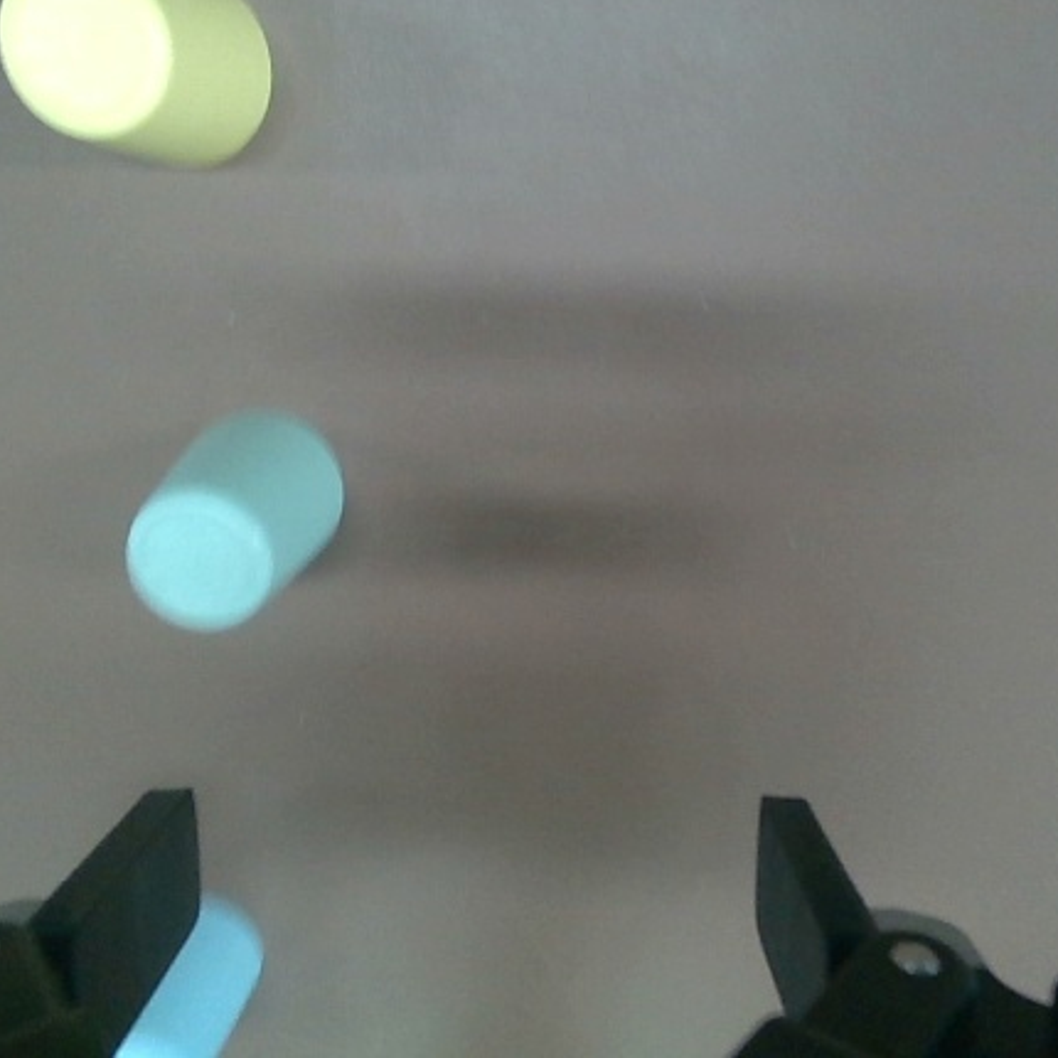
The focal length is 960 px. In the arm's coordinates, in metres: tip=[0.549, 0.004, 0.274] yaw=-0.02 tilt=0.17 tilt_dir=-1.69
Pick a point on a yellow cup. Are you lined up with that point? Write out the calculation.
Yellow cup: pixel (136, 55)
Going straight down, the gripper lands at: (529, 431)
Error right in the picture ≈ -0.121 m
Error up in the picture ≈ 0.148 m
Picture right, in the arm's axes = (cos(yaw), sin(yaw)) = (cos(-0.02), sin(-0.02)) = (1.000, -0.020)
Picture up, in the arm's axes = (-sin(yaw), cos(yaw)) = (0.020, 1.000)
Move = error right × picture right + error up × picture up = -0.121 × (1.000, -0.020) + 0.148 × (0.020, 1.000) = (-0.118, 0.150) m
New position = tip + move = (0.549, 0.004) + (-0.118, 0.150) = (0.431, 0.154) m
Length of the move = √((-0.118)² + 0.150²) = 0.191 m
Lined up (within 0.02 m)? 0.191 ≥ 0.02, so no
